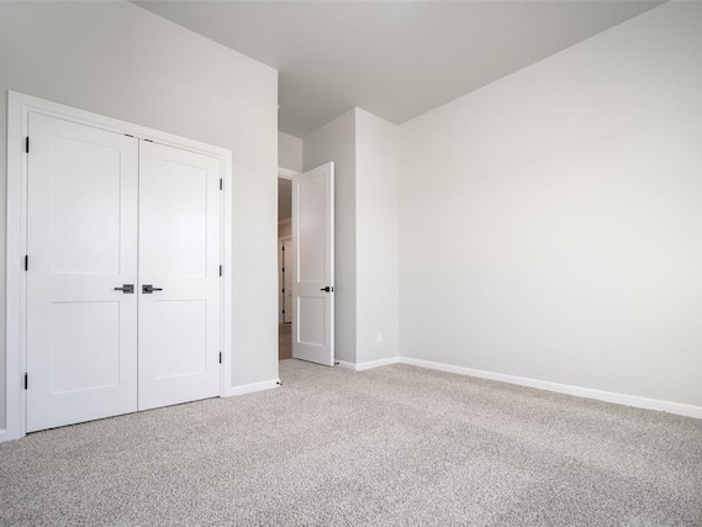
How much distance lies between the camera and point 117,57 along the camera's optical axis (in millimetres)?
2591

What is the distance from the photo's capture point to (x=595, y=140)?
119 inches

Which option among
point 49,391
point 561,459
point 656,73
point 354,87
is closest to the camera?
point 561,459

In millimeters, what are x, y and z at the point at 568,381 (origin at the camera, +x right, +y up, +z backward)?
(1871, -1020, -3138)

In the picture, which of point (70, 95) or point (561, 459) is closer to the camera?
point (561, 459)

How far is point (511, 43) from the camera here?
3123mm

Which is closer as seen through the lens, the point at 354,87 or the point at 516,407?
the point at 516,407

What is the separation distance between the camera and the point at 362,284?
425 cm

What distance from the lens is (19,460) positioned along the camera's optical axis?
1876 mm

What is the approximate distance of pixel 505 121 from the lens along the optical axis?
143 inches

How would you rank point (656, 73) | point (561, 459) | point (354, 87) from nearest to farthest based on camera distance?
point (561, 459)
point (656, 73)
point (354, 87)

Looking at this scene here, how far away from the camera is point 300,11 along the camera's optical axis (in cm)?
274

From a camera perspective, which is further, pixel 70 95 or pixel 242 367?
pixel 242 367

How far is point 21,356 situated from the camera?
7.21 feet

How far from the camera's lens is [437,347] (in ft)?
13.6

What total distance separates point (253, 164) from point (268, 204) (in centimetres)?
37

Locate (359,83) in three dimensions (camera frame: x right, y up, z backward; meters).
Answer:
(0.09, 1.85, -3.74)

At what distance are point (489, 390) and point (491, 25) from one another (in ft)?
9.99

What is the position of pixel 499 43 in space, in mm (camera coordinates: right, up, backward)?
(1272, 1887, -3127)

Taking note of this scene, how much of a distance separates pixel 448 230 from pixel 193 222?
2.64m

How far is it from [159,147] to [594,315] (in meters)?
3.71

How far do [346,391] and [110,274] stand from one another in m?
2.06

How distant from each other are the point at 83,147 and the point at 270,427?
7.42 ft
